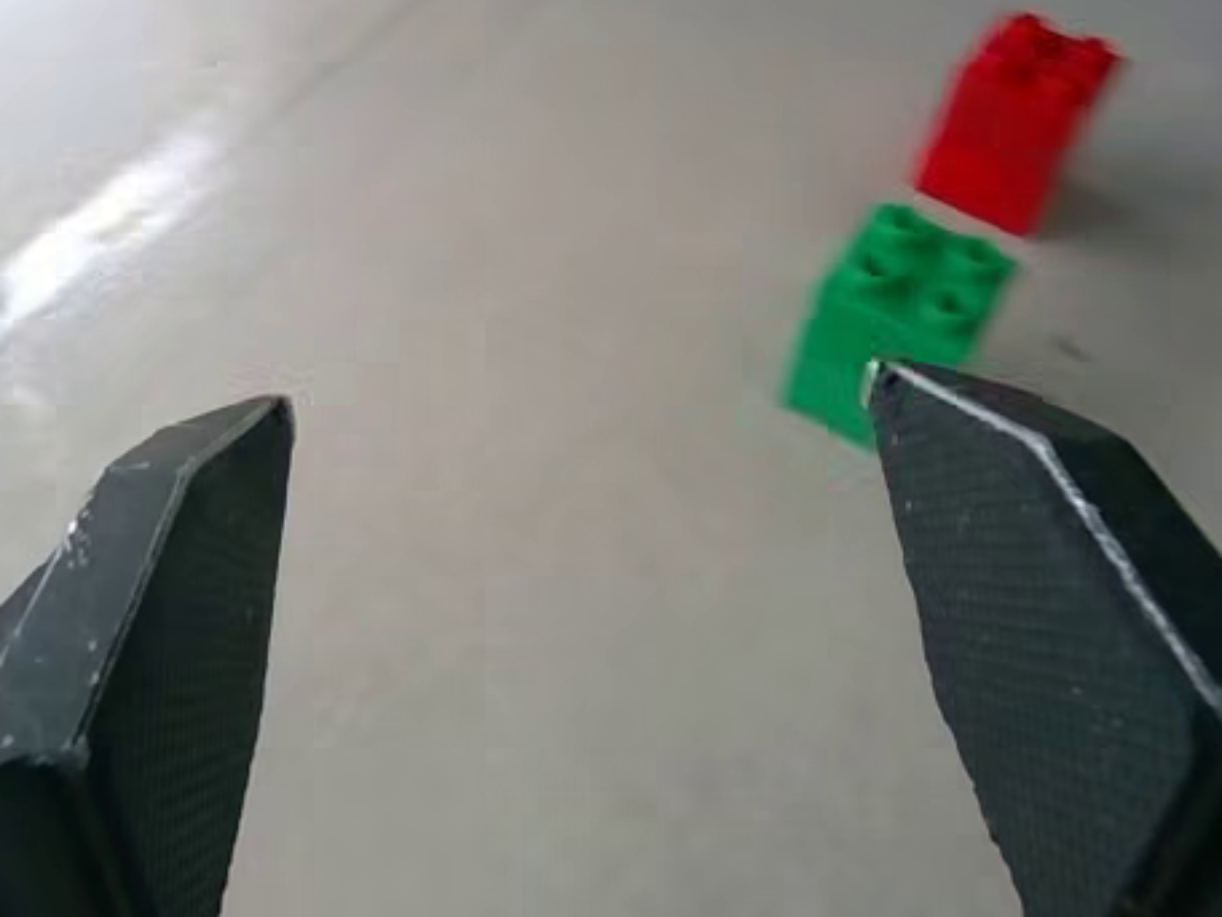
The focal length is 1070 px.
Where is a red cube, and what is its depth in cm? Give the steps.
Location: (1025, 95)
Opposite edges: (967, 213), (1057, 33)
Size in pixels = √((1057 - 967)² + (213 - 33)²) = 201 px
Real size ≈ 4.4 cm
Distance = focal length · real size / size in pixels = 1070 · 4.4 / 201 = 23.4 cm
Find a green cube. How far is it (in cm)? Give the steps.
Location: (909, 293)
Opposite edges: (820, 287), (959, 361)
Size in pixels = √((959 - 820)² + (361 - 287)²) = 157 px
Real size ≈ 2.9 cm
Distance = focal length · real size / size in pixels = 1070 · 2.9 / 157 = 19.8 cm
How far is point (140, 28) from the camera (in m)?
0.311
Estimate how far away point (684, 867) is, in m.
0.162
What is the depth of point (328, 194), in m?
0.265
